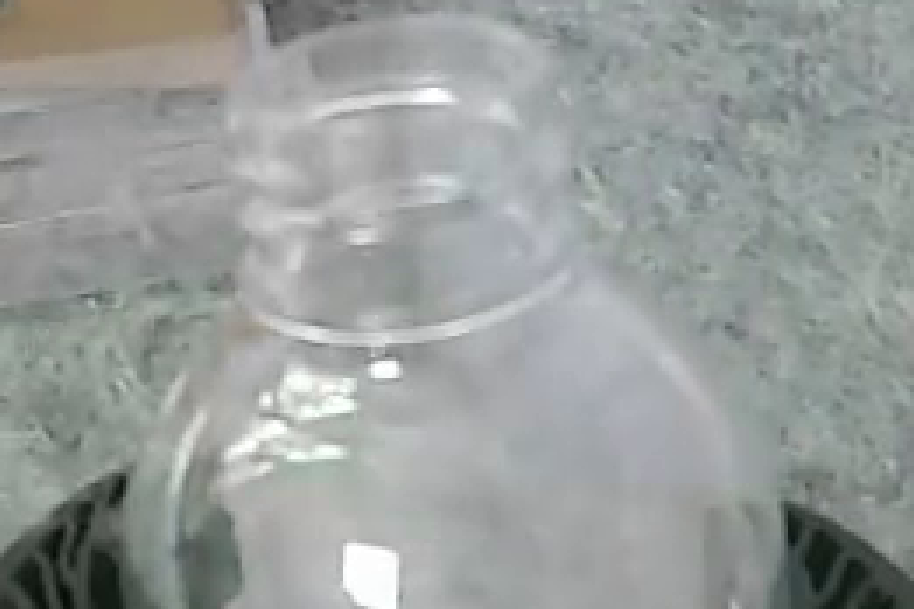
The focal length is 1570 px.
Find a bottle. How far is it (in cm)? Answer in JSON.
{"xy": [453, 523], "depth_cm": 12.2}
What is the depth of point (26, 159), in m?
0.27
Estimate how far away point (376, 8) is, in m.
0.29
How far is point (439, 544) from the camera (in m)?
0.12
